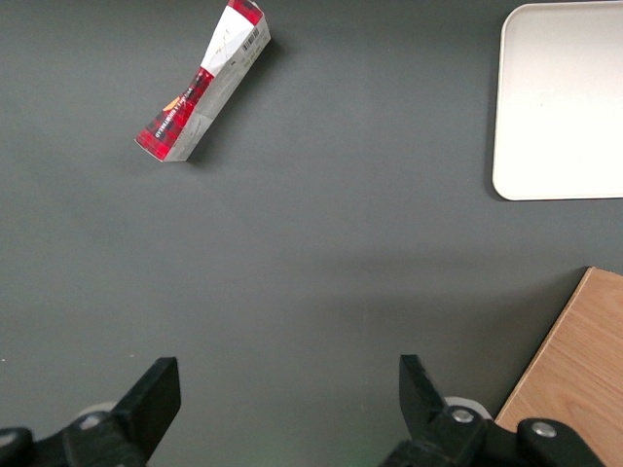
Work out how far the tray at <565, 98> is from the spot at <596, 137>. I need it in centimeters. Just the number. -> 7.5
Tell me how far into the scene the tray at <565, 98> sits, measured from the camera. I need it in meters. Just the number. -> 0.535
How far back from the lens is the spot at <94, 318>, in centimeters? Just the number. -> 59.9
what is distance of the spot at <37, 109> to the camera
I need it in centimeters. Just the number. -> 53.6
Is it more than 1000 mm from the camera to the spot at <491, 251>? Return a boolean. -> false
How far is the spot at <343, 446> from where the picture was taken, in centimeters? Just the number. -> 64.4
